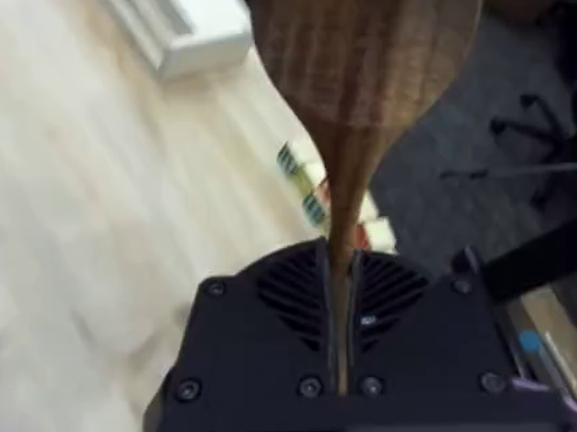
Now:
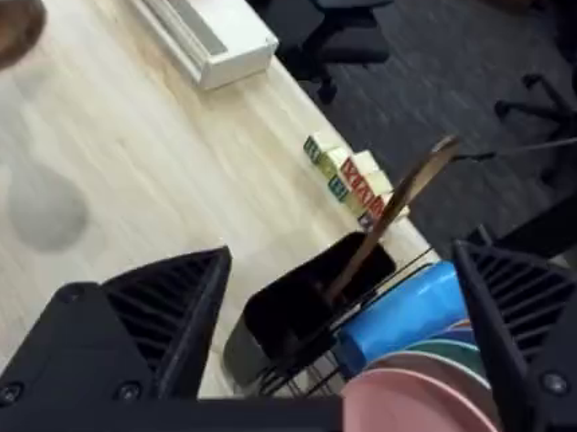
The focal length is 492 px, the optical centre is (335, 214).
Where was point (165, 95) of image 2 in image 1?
[114, 81]
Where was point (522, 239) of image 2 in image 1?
[510, 264]
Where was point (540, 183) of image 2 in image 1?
[531, 207]
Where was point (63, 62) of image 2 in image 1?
out of view
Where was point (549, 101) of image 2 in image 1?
[545, 122]
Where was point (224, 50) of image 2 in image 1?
[193, 32]
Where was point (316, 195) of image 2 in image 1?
[286, 214]
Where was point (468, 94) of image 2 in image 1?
[465, 109]
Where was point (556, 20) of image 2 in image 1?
[557, 42]
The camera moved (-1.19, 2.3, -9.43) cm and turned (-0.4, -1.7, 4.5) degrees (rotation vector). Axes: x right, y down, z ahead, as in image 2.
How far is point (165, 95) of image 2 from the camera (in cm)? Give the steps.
Match in image 1: (114, 81)
Lens distortion: small
Corrected for the turn = (114, 81) rotated by (0.4, 1.7, -4.5) degrees = (121, 96)
Disparity in x = 121 - 165 = -44 px
Pixels from centre = 121 - 335 = -214 px
Depth = (focal length × move right - pixels from centre × move ahead) / disparity = (492 × (-1.19) - (-214) × (-9.43)) / (-44) = (-585.48 - 2018.02) / (-44) = -2603.5 / (-44) = 59.2 cm
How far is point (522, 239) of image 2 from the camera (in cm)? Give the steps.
Match in image 1: (510, 264)
Lens distortion: small
Corrected for the turn = (510, 264) rotated by (0.4, 1.7, -4.5) degrees = (530, 246)
Disparity in x = 530 - 522 = 8 px, too small to triangulate
Depth by eye ≈ 171.5 cm
